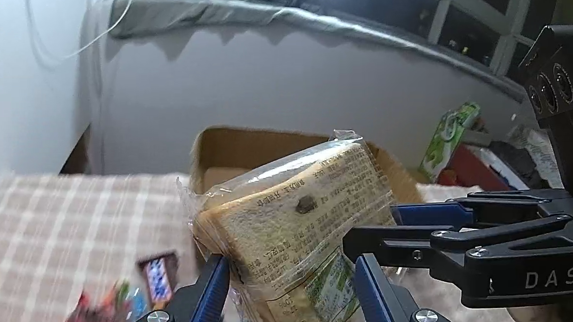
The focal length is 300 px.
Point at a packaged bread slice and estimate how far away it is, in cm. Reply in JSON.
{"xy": [280, 233], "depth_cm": 12.2}
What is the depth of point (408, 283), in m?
0.301
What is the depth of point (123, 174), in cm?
77.3
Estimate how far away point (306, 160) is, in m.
0.148
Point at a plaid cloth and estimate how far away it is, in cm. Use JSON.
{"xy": [51, 238], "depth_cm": 23.4}
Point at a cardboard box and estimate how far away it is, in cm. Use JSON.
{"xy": [224, 152], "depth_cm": 37.2}
